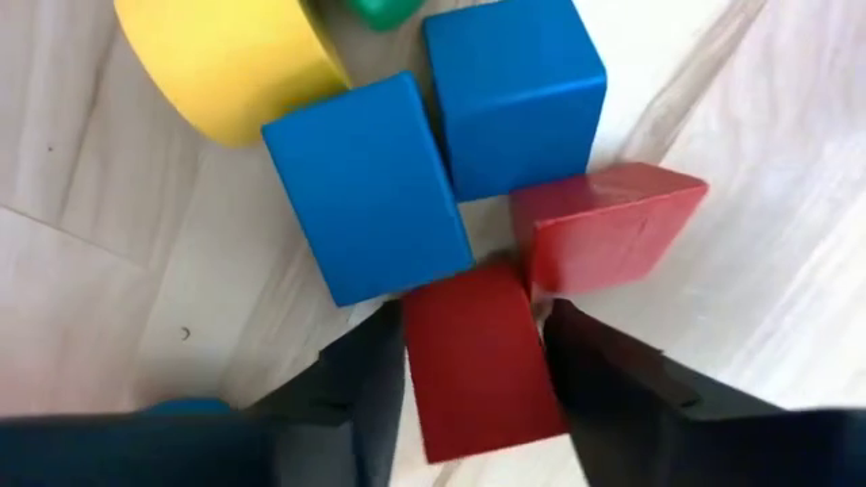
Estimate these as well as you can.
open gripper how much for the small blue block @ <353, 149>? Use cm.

2.8 centimeters

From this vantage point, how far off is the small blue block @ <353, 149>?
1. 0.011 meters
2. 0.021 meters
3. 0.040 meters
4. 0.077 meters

4.

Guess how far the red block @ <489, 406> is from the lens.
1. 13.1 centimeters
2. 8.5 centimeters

2.

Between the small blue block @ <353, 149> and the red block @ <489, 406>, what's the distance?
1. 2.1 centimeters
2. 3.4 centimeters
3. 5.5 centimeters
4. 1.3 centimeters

3.

